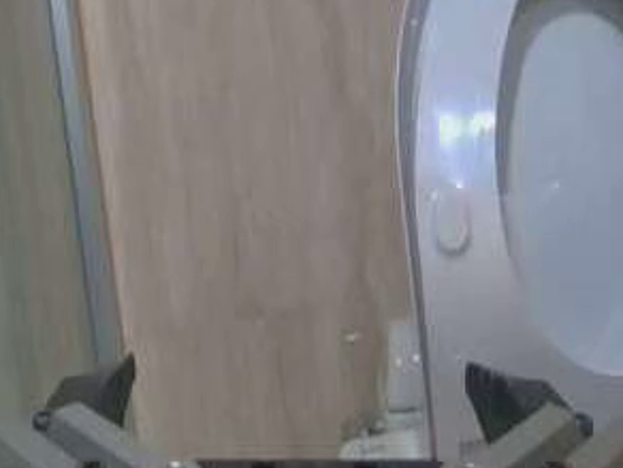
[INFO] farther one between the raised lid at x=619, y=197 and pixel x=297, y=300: Pixel x=297, y=300.
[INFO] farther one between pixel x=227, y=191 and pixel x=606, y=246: Pixel x=227, y=191.
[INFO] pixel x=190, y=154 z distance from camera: 102 cm.
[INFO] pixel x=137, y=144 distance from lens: 102 cm.
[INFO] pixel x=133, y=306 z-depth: 104 cm.
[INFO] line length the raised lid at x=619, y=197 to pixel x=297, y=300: 47 cm.
